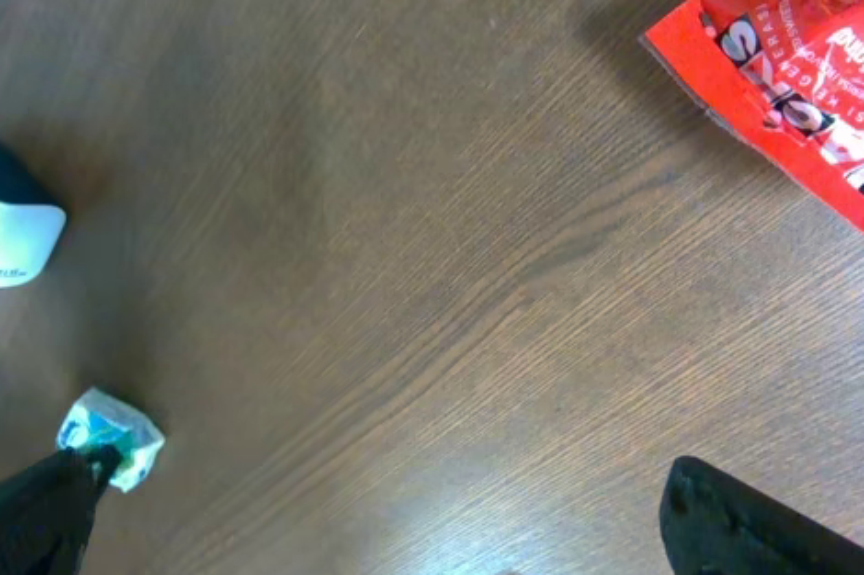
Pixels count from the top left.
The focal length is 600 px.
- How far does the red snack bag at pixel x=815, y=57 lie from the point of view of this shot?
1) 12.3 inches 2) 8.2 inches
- 2
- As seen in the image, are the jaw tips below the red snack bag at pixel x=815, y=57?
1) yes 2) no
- 1
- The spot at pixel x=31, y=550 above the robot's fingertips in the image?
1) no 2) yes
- 1
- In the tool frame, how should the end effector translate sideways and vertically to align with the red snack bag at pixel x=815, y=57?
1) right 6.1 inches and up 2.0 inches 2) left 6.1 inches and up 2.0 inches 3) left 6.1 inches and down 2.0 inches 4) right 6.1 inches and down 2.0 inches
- 1
